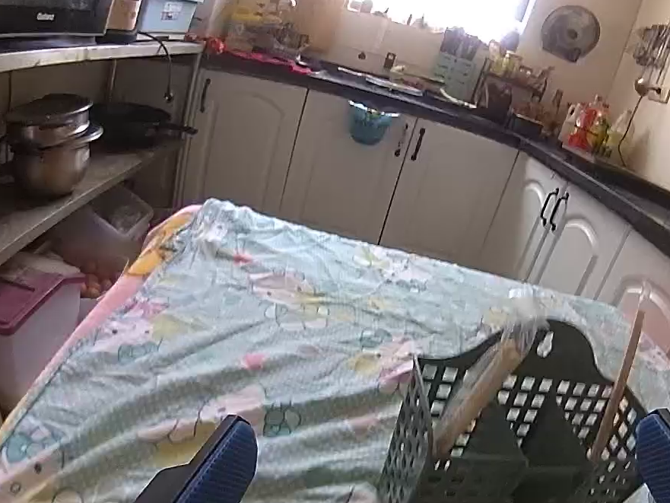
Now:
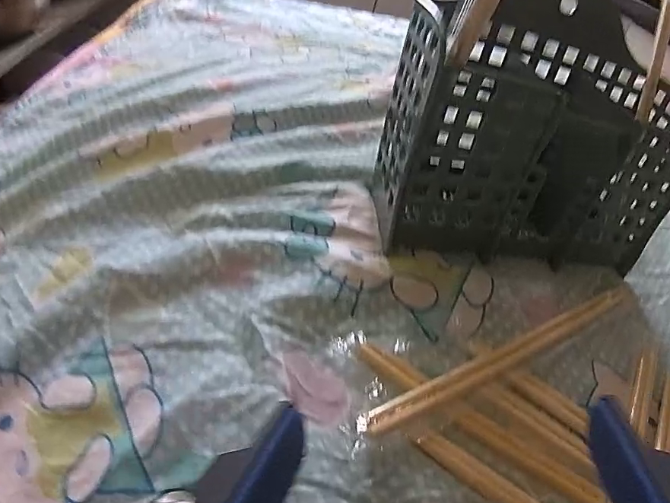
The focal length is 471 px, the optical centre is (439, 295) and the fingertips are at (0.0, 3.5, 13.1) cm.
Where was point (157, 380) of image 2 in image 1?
out of view
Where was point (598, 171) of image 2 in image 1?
[559, 494]
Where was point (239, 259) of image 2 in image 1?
out of view
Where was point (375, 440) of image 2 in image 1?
out of view
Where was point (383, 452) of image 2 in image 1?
out of view
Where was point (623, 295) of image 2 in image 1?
out of view
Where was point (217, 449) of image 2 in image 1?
out of view
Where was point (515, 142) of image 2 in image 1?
[488, 490]
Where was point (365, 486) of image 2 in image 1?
out of view
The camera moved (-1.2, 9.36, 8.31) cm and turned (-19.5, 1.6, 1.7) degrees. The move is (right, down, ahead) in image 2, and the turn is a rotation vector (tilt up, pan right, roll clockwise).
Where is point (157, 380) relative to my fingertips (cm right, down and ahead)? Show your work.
Same point in image 1: out of view, so can't triangulate
Depth ≈ 15.2 cm
Right of the camera ≈ -10.6 cm
Down from the camera ≈ 3.2 cm
From the fingertips = (right, down, depth) - fingertips = (-10.6, 3.2, 15.2) - (0.0, 3.5, 13.1) = (-10.6, -0.3, 2.1) cm
If I closed now, would that point be between the fingertips? no
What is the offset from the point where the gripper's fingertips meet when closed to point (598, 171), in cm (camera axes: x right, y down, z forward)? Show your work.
Same point in image 1: (559, 494)
Lens distortion: too large to triangulate
Depth ≈ 23.5 cm
Right of the camera ≈ 8.5 cm
Down from the camera ≈ -6.6 cm
From the fingertips = (right, down, depth) - fingertips = (8.5, -6.6, 23.5) - (0.0, 3.5, 13.1) = (8.5, -10.1, 10.4) cm
If I closed now, would that point be between the fingertips? no
